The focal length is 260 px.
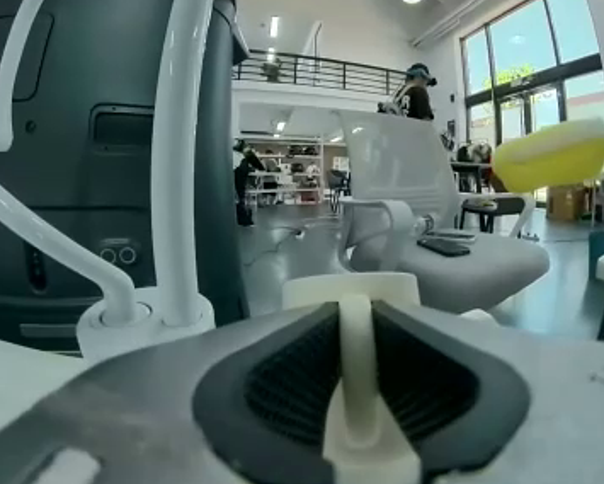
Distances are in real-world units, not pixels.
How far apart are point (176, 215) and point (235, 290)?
35.8cm

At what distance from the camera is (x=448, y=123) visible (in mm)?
4972

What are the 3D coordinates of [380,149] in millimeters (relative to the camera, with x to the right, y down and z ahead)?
(258, -304, 786)

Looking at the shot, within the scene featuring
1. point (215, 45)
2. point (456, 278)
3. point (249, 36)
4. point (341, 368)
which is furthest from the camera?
point (249, 36)

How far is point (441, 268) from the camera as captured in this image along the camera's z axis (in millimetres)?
491

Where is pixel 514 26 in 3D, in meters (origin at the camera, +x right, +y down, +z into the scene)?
(4.057, -3.976, 2.733)

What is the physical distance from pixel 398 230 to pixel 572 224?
13.167 ft

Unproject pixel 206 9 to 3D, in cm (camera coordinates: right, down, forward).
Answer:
(-4.0, -8.3, 7.0)

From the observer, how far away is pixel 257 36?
4531mm

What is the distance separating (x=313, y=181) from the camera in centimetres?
549.0

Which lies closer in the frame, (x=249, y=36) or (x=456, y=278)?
(x=456, y=278)

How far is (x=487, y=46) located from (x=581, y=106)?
251.6cm

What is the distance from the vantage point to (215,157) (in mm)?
368

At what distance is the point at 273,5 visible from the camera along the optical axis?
13.502ft

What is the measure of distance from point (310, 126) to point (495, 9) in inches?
195.30

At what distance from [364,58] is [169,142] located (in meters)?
6.573

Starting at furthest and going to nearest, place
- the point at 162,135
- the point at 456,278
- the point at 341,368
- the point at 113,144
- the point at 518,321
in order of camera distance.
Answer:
the point at 518,321, the point at 456,278, the point at 113,144, the point at 341,368, the point at 162,135

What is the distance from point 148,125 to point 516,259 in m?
0.750

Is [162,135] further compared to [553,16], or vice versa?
[553,16]

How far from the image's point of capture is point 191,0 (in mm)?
65

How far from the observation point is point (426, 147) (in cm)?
84.4

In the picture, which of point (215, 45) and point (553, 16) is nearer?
point (215, 45)

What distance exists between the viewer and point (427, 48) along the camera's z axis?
4850 mm
